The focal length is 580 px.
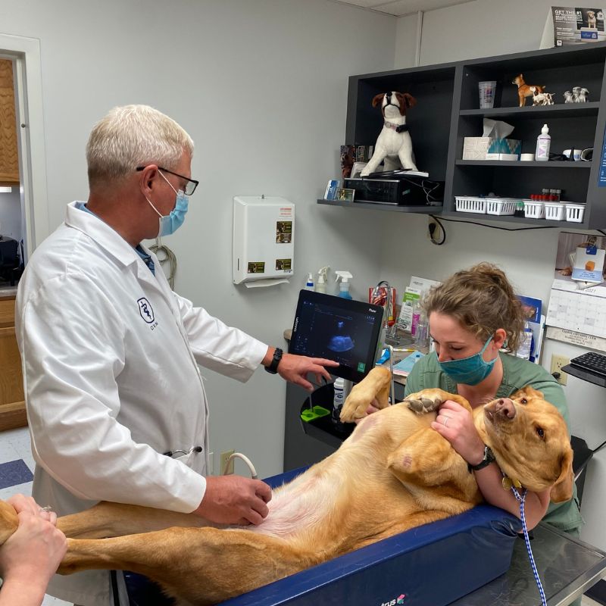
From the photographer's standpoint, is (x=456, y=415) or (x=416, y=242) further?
(x=416, y=242)

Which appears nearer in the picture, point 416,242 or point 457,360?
point 457,360

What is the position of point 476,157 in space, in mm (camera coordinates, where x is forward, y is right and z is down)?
(2352, 698, -588)

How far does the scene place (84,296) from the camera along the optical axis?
3.80ft

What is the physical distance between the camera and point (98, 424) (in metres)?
1.05

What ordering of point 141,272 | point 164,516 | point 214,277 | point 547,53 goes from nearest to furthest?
point 164,516 → point 141,272 → point 547,53 → point 214,277

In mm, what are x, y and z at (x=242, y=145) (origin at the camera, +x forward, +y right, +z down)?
(2592, -268, -699)

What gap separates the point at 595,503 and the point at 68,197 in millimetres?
2409

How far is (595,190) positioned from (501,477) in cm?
125

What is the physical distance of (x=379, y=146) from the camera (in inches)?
104

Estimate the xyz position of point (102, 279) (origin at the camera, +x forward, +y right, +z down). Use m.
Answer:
(1.22, -0.42, -0.05)

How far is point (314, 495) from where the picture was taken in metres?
1.19

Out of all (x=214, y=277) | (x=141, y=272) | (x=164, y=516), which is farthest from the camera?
(x=214, y=277)

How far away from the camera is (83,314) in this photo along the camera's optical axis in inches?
44.6

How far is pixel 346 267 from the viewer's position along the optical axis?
3072 mm

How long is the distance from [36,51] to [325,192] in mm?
1385

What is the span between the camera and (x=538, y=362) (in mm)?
2490

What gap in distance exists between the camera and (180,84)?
2373 millimetres

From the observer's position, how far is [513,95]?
2457 millimetres

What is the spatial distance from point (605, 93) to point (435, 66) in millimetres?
750

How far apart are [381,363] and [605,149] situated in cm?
112

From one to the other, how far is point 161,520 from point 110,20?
1.87 metres

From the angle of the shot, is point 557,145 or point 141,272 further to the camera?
point 557,145
